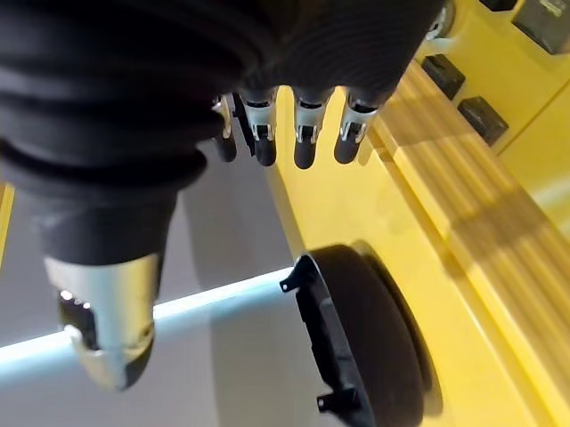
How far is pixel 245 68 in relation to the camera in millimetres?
64

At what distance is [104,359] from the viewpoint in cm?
8.3

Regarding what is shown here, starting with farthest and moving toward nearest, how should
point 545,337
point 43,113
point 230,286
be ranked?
point 230,286 → point 545,337 → point 43,113

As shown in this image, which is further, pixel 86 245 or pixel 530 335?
pixel 530 335

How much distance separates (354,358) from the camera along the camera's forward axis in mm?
206

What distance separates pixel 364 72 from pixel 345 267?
0.175 meters

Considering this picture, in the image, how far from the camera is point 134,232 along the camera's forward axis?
0.065 m

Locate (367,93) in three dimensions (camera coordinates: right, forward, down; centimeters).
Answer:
(3.4, 9.9, -4.7)

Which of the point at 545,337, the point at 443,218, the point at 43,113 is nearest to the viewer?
the point at 43,113

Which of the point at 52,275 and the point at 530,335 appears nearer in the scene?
the point at 52,275

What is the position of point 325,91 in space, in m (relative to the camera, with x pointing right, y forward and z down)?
(0.020, 0.104, -0.050)

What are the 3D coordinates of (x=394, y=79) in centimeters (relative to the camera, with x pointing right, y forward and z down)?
(4.2, 9.5, -5.0)

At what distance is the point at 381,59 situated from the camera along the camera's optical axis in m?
0.084

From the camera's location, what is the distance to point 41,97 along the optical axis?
0.152 feet

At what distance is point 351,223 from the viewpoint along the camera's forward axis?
0.300 meters

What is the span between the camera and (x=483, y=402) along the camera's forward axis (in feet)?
0.611

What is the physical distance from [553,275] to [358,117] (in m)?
0.157

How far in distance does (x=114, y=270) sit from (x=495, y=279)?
0.203 m

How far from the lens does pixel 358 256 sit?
249mm

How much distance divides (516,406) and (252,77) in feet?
0.738

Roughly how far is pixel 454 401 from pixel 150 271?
250 millimetres

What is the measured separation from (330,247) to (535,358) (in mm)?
147

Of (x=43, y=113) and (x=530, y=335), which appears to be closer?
(x=43, y=113)
